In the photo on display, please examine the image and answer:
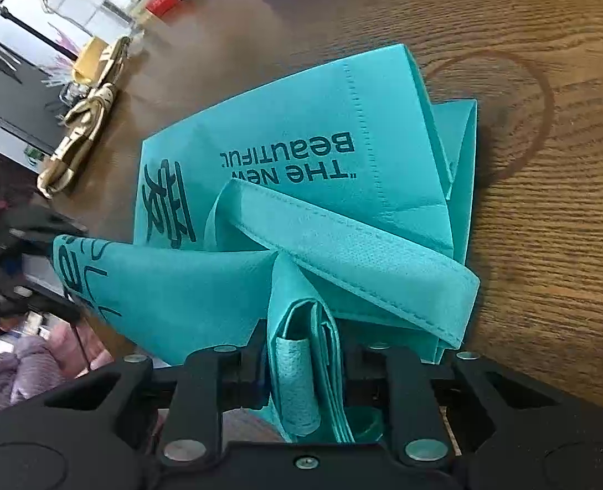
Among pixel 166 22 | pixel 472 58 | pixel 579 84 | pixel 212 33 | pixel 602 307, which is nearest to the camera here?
pixel 602 307

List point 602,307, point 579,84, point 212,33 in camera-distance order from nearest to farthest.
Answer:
point 602,307 → point 579,84 → point 212,33

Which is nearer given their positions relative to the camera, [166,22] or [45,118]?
[166,22]

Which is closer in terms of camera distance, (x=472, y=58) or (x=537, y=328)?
(x=537, y=328)

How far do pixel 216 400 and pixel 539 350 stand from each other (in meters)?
0.11

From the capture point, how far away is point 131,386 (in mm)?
75

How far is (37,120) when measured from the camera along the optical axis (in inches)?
102.91

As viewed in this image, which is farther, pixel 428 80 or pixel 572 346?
pixel 428 80

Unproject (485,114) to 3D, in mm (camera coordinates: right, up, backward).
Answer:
(85, 60, -169)

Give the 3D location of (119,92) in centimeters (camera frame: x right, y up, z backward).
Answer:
(-31.3, 26.0, -61.7)

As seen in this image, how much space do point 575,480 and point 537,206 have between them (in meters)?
0.12

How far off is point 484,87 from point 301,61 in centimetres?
15.3

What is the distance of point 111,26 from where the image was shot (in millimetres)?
817

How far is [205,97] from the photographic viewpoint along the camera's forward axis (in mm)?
366

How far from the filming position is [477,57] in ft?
0.60

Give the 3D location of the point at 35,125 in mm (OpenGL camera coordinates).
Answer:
(-2095, 927, -2622)

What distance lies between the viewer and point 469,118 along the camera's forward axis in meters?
0.14

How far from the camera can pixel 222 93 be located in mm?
345

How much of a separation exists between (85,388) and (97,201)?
44.9 centimetres

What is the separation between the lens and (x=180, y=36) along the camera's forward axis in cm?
51.7

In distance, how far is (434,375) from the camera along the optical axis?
0.09 meters

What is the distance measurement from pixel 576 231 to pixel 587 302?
2.7 centimetres
